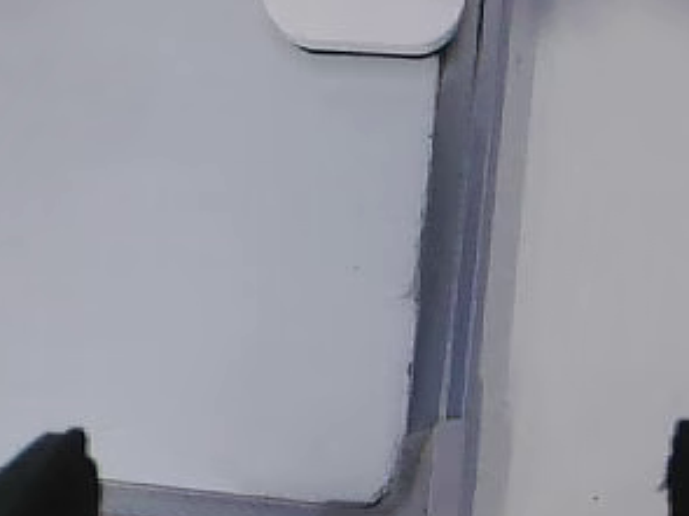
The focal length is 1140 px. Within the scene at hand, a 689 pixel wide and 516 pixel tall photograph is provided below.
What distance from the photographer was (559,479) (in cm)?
34.3

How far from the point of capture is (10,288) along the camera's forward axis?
365 mm

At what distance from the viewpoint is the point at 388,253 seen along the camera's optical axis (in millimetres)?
352

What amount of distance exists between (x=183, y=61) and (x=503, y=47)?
0.10 meters

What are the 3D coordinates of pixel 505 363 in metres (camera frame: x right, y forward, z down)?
(0.050, 0.351, 0.032)

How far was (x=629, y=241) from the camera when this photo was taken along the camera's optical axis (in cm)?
35.4

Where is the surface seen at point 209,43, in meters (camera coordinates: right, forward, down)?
(-0.044, 0.374, -0.070)

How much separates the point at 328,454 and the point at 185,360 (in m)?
0.05

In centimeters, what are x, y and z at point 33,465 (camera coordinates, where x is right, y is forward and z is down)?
(-2.9, 10.7, 1.9)

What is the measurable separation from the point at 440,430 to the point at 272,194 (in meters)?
0.09

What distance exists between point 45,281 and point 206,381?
0.201ft

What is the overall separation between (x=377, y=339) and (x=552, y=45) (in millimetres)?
112

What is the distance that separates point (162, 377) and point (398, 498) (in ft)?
0.27

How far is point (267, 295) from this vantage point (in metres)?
0.35

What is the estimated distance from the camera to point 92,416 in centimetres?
35.4

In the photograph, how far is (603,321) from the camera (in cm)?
35.0

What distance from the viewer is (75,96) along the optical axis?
37.5cm

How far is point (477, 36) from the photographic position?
36.3cm
